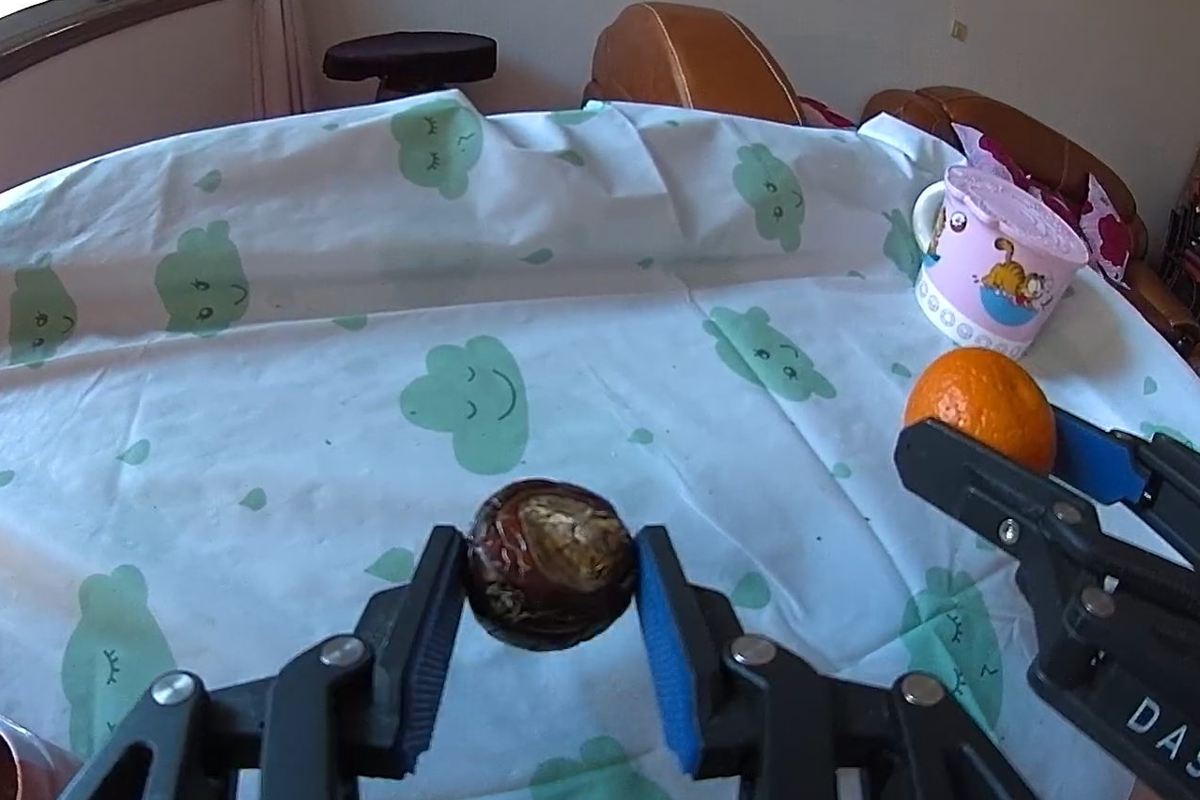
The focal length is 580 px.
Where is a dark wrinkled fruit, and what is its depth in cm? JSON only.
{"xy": [551, 575], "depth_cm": 10.4}
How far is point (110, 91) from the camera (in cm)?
100.6
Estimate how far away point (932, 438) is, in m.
0.109
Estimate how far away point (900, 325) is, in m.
0.268
